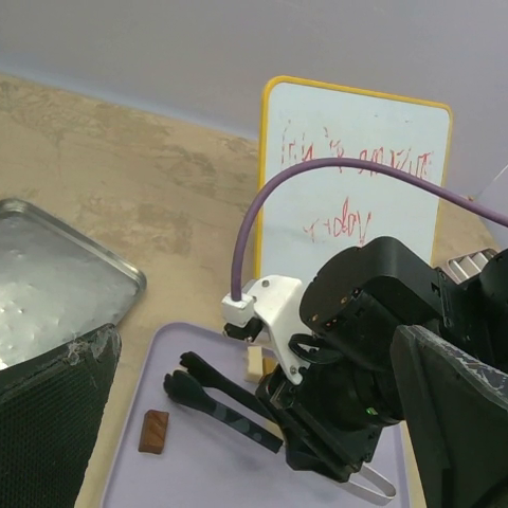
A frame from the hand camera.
**Question:** Nudging the brown bar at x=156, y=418 sideways with fingers on its left side in the camera's view: toward the gripper or away from the gripper?
[A] away from the gripper
[B] toward the gripper
**Answer:** B

**Question:** Does the right half of the photo contain less or more of the brown bar than the left half?
[A] more
[B] less
**Answer:** B

